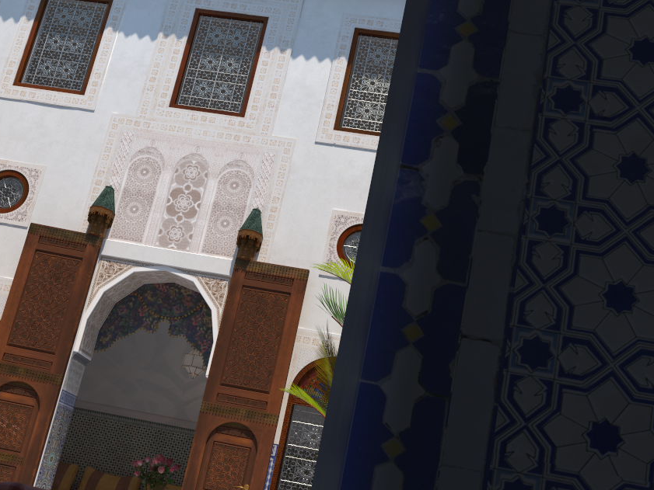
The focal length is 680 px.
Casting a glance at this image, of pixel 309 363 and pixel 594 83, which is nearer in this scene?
pixel 594 83

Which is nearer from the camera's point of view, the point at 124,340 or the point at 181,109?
the point at 181,109

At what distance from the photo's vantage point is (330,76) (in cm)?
594

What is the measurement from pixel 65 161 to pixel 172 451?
3.15 m

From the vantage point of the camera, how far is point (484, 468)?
25 centimetres

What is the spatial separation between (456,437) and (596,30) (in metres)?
0.19

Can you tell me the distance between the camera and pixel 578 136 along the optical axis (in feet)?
1.01

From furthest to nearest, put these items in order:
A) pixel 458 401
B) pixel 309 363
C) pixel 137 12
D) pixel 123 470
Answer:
pixel 123 470 → pixel 137 12 → pixel 309 363 → pixel 458 401

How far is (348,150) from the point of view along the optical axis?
5672 millimetres

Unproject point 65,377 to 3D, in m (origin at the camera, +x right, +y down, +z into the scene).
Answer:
(-1.97, 0.99, 5.00)

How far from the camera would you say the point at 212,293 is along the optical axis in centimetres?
522

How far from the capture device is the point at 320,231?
540cm

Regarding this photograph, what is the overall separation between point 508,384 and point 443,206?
80mm

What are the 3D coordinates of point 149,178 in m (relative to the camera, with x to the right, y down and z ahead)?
(-1.43, -0.53, 5.64)

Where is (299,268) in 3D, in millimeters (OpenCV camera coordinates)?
(-206, 178, 5208)

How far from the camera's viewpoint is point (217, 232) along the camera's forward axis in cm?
542

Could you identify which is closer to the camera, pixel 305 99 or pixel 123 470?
pixel 305 99

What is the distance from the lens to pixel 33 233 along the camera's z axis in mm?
5372

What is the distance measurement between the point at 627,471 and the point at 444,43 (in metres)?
0.20

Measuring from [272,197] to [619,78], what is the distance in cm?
525

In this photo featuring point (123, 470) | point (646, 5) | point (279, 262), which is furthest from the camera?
point (123, 470)

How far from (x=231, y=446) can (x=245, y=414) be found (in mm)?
249

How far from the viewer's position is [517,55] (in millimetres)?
324
